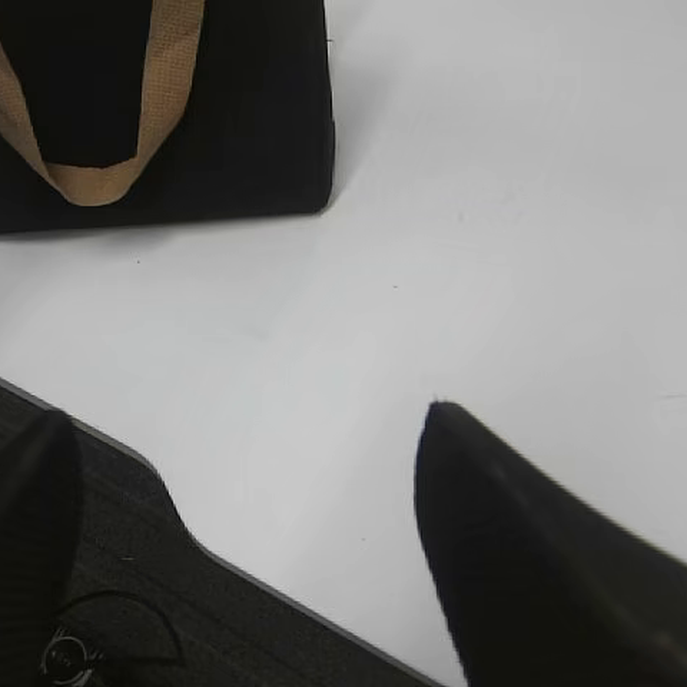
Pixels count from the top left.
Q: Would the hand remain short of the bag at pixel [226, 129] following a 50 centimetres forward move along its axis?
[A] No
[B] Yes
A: A
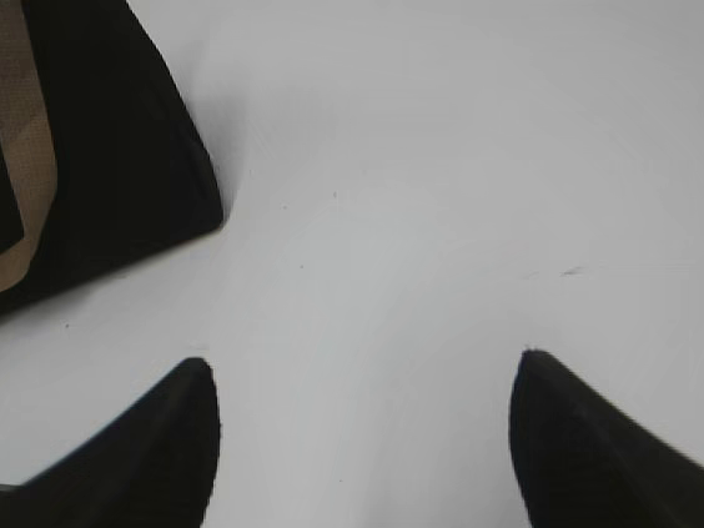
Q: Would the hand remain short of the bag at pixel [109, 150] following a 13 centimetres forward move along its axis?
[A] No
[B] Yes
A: B
